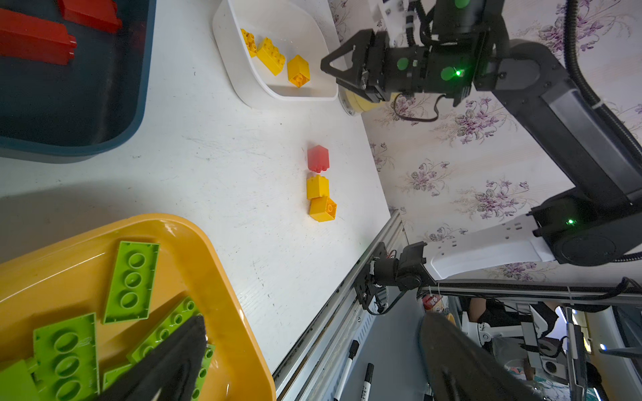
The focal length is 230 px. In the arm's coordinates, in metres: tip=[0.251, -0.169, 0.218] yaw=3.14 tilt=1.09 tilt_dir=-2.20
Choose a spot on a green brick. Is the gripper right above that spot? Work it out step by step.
Green brick: pixel (134, 269)
Where the gripper would land: (156, 303)
Error right in the picture ≈ -0.026 m
Error up in the picture ≈ 0.029 m
Picture right, in the arm's axes = (cos(yaw), sin(yaw)) = (cos(3.14), sin(3.14)) = (-1.000, 0.002)
Picture up, in the arm's axes = (-sin(yaw), cos(yaw)) = (-0.002, -1.000)
Move = error right × picture right + error up × picture up = -0.026 × (-1.000, 0.002) + 0.029 × (-0.002, -1.000) = (0.026, -0.029) m
Target = tip + move = (0.251, -0.169) + (0.026, -0.029) = (0.277, -0.198) m
Distance to move = √(0.026² + (-0.029)²) = 0.039 m
Lined up (within 0.02 m)? 0.039 ≥ 0.02, so no
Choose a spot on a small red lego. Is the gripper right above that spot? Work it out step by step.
Small red lego: pixel (90, 13)
Where the gripper would land: (156, 303)
Error right in the picture ≈ -0.108 m
Error up in the picture ≈ 0.243 m
Picture right, in the arm's axes = (cos(yaw), sin(yaw)) = (cos(3.14), sin(3.14)) = (-1.000, 0.002)
Picture up, in the arm's axes = (-sin(yaw), cos(yaw)) = (-0.002, -1.000)
Move = error right × picture right + error up × picture up = -0.108 × (-1.000, 0.002) + 0.243 × (-0.002, -1.000) = (0.108, -0.243) m
Target = tip + move = (0.251, -0.169) + (0.108, -0.243) = (0.359, -0.412) m
Distance to move = √(0.108² + (-0.243)²) = 0.266 m
Lined up (within 0.02 m)? 0.266 ≥ 0.02, so no
